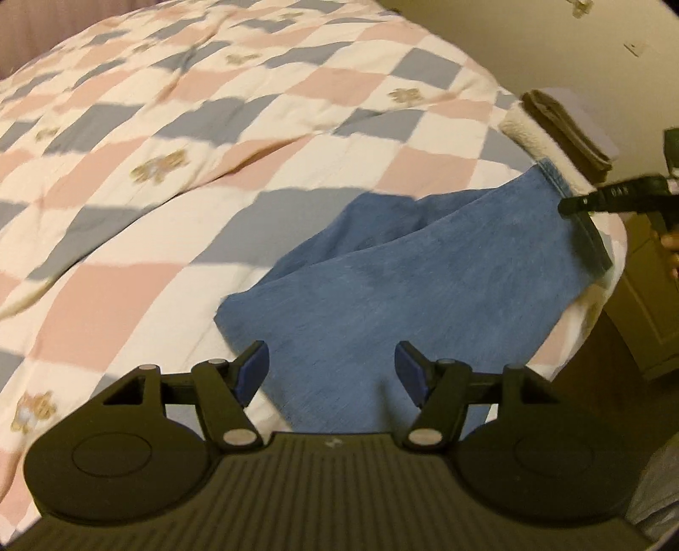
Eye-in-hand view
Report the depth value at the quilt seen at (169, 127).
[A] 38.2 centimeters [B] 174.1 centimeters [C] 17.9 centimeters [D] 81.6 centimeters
[A]
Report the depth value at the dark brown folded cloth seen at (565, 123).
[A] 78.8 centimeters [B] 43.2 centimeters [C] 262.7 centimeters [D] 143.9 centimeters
[B]
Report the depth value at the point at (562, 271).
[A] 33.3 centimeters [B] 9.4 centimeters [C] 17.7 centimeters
[A]
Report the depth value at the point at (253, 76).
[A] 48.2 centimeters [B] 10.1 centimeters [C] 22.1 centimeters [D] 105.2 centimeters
[A]
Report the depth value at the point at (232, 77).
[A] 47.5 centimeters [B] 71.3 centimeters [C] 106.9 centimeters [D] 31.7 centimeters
[A]
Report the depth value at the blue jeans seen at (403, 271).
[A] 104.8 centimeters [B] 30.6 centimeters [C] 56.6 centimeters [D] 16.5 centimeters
[B]
